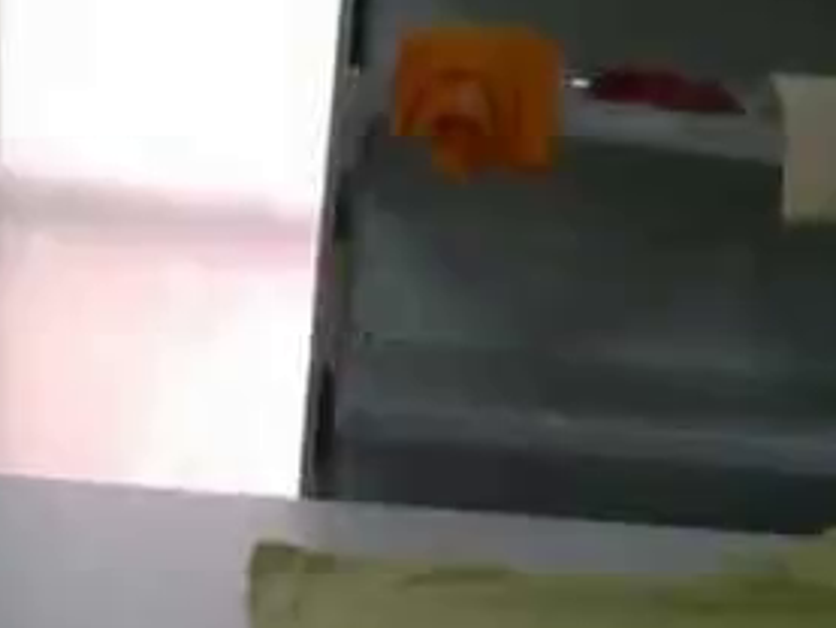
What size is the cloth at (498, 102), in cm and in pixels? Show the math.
Real size ≈ 17.8 cm
Edges: (393, 102), (556, 102)
Size in pixels = 556 - 393 = 163 px
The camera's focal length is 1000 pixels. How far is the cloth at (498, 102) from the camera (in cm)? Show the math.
Distance from the camera = focal length × real size / size in pixels = 1000 × 17.8 / 163 = 109.2 cm
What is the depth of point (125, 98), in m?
1.618
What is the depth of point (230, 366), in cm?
173.2
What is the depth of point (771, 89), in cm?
112.8
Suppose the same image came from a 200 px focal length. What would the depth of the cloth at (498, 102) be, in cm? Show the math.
Distance from the camera = focal length × real size / size in pixels = 200 × 17.8 / 163 = 21.8 cm
